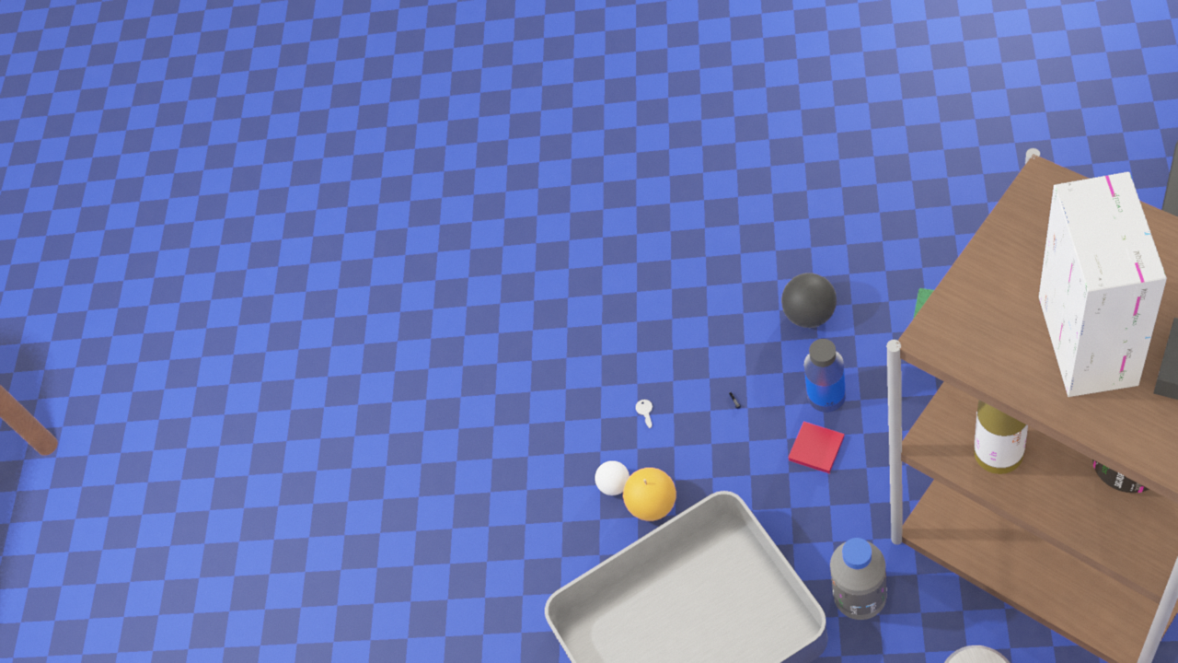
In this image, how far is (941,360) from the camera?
52.78 inches

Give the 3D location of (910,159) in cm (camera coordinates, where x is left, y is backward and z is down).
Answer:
(-41.6, -198.1, -22.2)

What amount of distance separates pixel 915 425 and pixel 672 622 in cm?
37.1

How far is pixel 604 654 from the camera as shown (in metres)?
1.709

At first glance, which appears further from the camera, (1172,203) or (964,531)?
(1172,203)

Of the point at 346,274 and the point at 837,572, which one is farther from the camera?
the point at 346,274

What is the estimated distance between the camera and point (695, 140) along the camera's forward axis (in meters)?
2.059

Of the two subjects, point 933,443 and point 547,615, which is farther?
point 547,615

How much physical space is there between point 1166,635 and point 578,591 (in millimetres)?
629

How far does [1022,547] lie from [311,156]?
1.106m

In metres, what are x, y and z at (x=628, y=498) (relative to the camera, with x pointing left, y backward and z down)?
(-0.045, -1.755, 0.191)

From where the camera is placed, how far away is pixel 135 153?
2227mm

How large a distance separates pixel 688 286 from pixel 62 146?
3.219 ft

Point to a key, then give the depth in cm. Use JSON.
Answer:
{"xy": [644, 411], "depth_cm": 185.7}

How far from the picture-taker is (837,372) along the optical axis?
1752 mm

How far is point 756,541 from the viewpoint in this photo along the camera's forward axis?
1745mm

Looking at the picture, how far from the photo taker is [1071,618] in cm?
162.3

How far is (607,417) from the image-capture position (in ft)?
6.120
